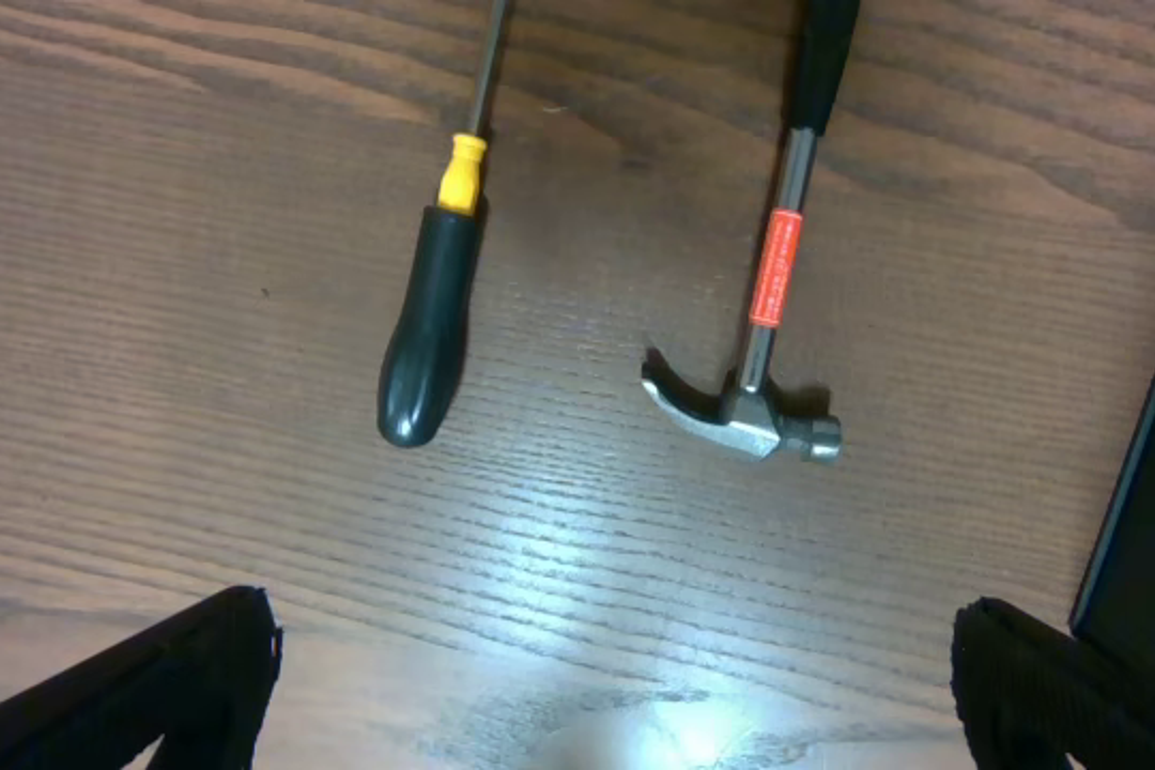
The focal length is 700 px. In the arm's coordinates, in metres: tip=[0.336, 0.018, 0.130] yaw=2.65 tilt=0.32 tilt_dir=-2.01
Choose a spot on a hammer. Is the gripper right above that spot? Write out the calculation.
Hammer: pixel (736, 418)
Spot straight below the gripper: (620, 426)
Gap right in the image ≈ 0.037 m
Gap up in the image ≈ 0.006 m
Image right, in the arm's axes = (cos(yaw), sin(yaw)) = (cos(2.65), sin(2.65)) = (-0.882, 0.472)
Image up, in the arm's axes = (-sin(yaw), cos(yaw)) = (-0.472, -0.882)
Move = gap right × image right + gap up × image up = 0.037 × (-0.882, 0.472) + 0.006 × (-0.472, -0.882) = (-0.035, 0.012) m
Goal = tip + move = (0.336, 0.018) + (-0.035, 0.012) = (0.301, 0.030) m
Distance to move = √((-0.035)² + 0.012²) = 0.037 m
Lined up (within 0.02 m)? 0.037 ≥ 0.02, so no
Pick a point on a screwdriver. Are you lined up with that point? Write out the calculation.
Screwdriver: pixel (424, 360)
Spot straight below the gripper: (620, 426)
Gap right in the image ≈ -0.061 m
Gap up in the image ≈ 0.023 m
Image right, in the arm's axes = (cos(yaw), sin(yaw)) = (cos(2.65), sin(2.65)) = (-0.882, 0.472)
Image up, in the arm's axes = (-sin(yaw), cos(yaw)) = (-0.472, -0.882)
Move = gap right × image right + gap up × image up = -0.061 × (-0.882, 0.472) + 0.023 × (-0.472, -0.882) = (0.043, -0.049) m
Goal = tip + move = (0.336, 0.018) + (0.043, -0.049) = (0.379, -0.031) m
Distance to move = √(0.043² + (-0.049)²) = 0.065 m
Lined up (within 0.02 m)? 0.065 ≥ 0.02, so no
